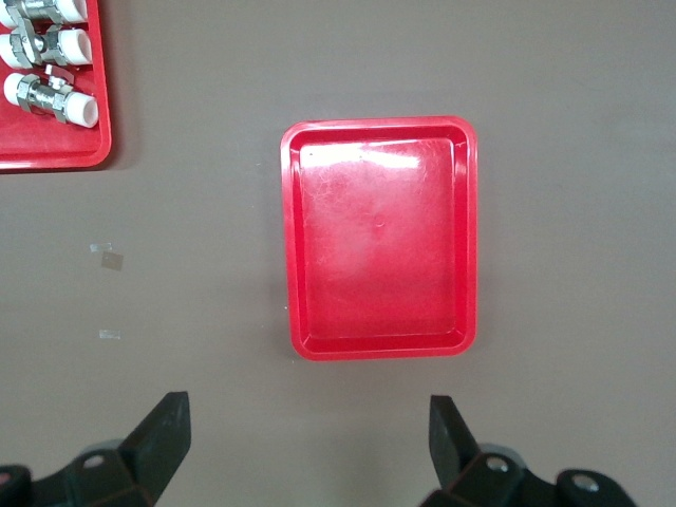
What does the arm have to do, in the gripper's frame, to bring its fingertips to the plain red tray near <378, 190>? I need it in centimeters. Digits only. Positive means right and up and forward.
(+6.9, +10.2, +43.2)
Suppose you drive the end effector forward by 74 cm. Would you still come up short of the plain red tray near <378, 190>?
No
